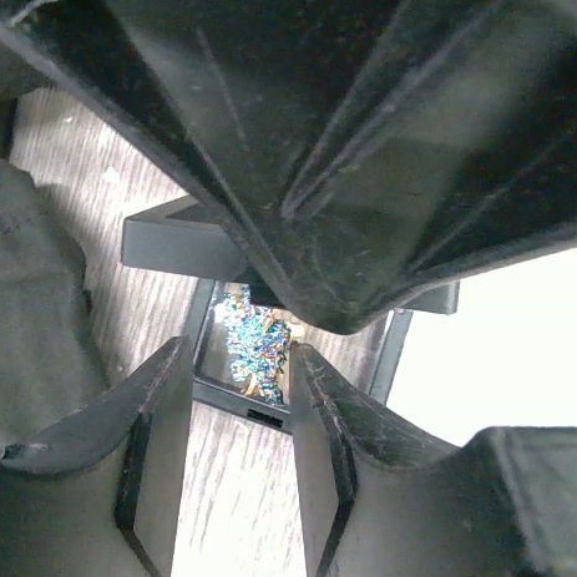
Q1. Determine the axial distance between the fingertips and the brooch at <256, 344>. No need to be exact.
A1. about 2cm

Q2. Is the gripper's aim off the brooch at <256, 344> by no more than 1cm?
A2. no

